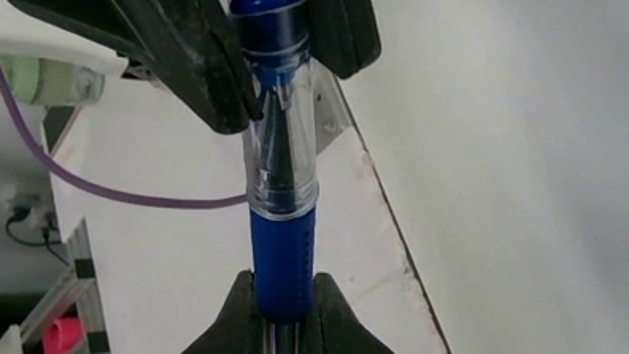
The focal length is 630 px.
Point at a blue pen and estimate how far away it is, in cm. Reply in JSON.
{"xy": [267, 13], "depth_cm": 7.1}
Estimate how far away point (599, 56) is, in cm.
35.9
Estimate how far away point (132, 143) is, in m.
0.81
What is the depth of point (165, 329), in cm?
72.3
